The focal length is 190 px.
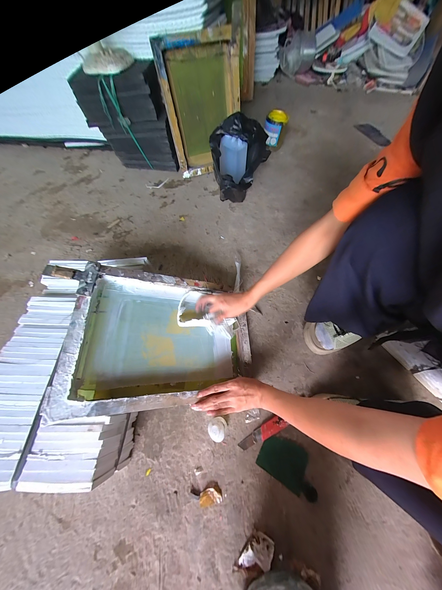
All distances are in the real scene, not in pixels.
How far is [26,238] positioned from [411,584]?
1.40 meters

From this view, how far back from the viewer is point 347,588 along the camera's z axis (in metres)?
0.33

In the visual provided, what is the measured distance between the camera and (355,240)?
0.24 meters

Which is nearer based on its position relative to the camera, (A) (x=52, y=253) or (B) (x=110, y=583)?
(B) (x=110, y=583)

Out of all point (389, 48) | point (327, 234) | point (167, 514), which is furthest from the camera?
point (389, 48)

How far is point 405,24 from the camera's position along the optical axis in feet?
4.75

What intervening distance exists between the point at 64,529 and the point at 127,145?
1221 mm

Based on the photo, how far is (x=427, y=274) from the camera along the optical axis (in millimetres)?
178

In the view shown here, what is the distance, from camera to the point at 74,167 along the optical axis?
0.97 meters

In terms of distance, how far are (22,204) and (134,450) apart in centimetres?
111.6

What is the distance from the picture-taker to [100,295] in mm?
426

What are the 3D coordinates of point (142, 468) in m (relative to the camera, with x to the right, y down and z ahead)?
(-0.173, 0.383, 0.417)

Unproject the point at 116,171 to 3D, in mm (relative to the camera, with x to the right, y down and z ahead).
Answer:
(-527, -619, 948)

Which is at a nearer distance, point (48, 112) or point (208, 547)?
point (208, 547)

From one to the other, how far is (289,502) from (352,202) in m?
0.56

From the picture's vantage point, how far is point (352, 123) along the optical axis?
1.24 m

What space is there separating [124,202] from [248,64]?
1.64m

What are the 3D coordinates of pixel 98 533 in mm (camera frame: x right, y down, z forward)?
(-241, 467, 370)

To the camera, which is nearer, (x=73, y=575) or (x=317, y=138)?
(x=73, y=575)

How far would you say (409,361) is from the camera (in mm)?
463

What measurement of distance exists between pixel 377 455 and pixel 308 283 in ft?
1.55

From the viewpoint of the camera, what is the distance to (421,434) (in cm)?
16.9

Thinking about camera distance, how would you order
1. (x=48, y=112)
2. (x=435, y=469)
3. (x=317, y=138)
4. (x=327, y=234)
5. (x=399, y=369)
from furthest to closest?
(x=317, y=138) > (x=48, y=112) > (x=399, y=369) > (x=327, y=234) > (x=435, y=469)
